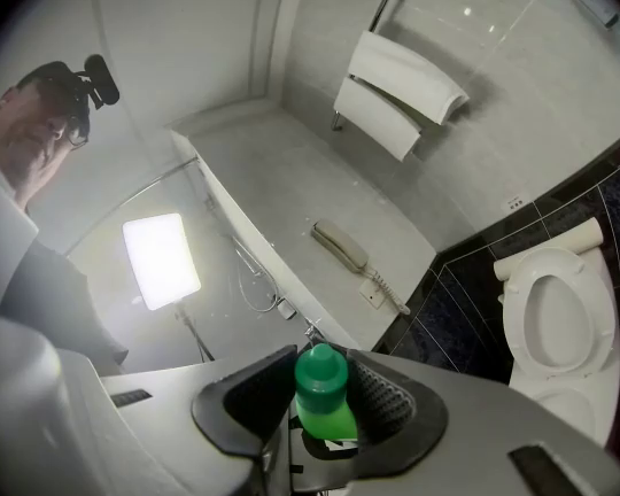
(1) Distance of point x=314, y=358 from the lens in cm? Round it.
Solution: About 8 centimetres
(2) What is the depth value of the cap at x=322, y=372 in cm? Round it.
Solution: About 7 centimetres
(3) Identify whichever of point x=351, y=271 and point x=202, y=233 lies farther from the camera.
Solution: Point x=202, y=233
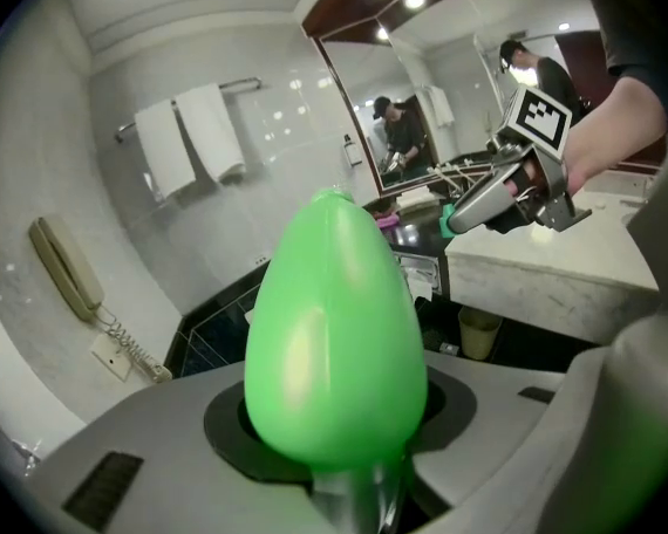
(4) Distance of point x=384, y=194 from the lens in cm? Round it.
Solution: About 97 centimetres
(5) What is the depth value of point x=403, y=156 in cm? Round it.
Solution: About 90 centimetres
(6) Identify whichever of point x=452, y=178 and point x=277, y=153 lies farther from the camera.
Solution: Point x=452, y=178
